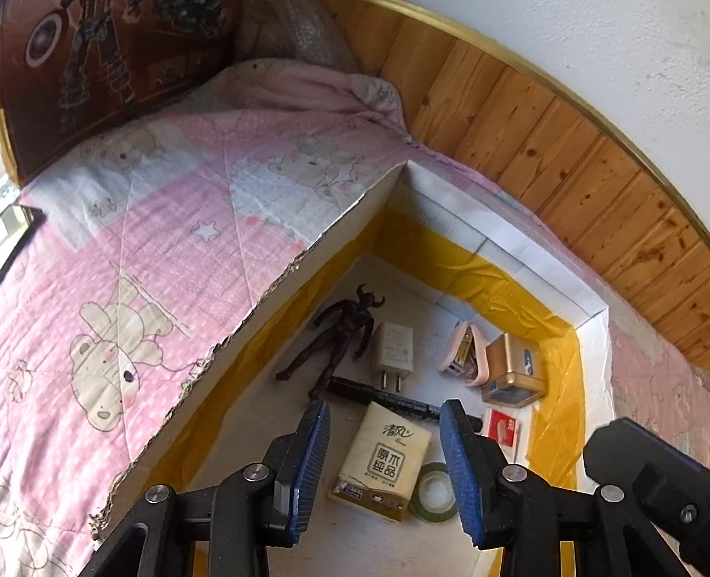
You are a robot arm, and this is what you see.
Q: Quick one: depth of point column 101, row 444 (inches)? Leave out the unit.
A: 7
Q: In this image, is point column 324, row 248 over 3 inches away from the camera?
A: yes
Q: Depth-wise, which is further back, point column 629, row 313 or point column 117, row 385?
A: point column 629, row 313
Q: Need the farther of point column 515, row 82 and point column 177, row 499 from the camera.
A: point column 515, row 82
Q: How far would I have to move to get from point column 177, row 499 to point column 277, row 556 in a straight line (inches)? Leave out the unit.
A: 6
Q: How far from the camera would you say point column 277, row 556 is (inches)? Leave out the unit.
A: 7
